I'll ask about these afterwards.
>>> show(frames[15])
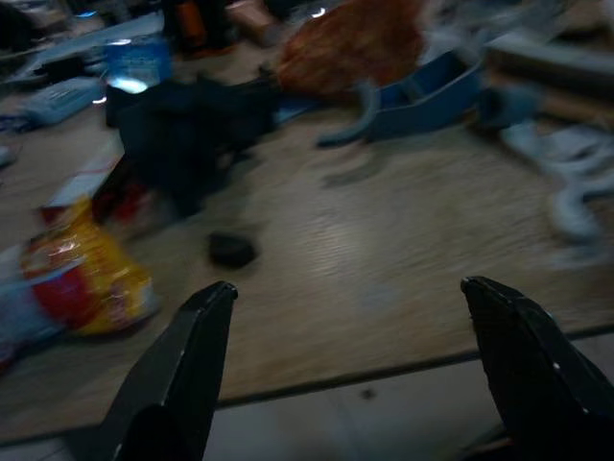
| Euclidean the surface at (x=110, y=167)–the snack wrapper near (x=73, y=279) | 12.2 cm |
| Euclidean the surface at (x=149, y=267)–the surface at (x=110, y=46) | 34.7 cm |
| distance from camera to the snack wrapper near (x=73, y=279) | 19.1 cm |
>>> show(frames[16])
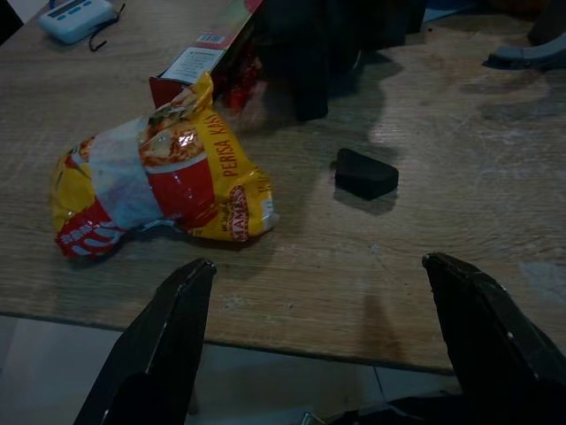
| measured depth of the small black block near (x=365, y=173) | 17.3 cm |
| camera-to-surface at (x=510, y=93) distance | 20.6 cm |
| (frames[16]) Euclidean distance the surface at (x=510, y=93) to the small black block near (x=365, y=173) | 11.0 cm |
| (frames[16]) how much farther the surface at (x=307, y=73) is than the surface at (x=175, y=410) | 10.9 cm |
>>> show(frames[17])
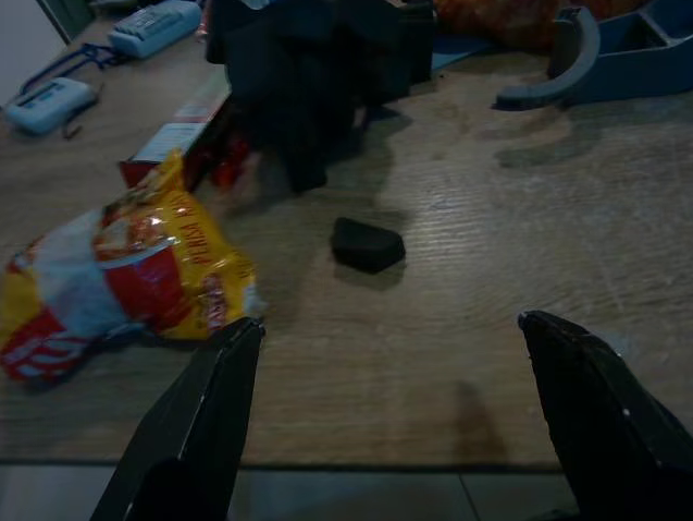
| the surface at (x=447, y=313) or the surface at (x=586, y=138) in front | the surface at (x=447, y=313) |
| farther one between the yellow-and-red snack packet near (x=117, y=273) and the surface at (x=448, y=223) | the surface at (x=448, y=223) |
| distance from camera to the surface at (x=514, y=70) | 26.0 cm |
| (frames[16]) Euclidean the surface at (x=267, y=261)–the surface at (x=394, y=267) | 5.7 cm |
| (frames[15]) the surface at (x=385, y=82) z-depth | 32.4 cm |
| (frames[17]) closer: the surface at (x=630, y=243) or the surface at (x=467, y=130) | the surface at (x=630, y=243) |
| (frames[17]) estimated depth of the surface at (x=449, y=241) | 18.7 cm |
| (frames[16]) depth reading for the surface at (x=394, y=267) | 15.4 cm |
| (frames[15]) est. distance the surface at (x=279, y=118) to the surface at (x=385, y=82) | 9.6 cm |
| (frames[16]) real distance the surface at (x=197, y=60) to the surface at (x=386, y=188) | 14.2 cm |
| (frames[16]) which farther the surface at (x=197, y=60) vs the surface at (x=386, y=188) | the surface at (x=197, y=60) |
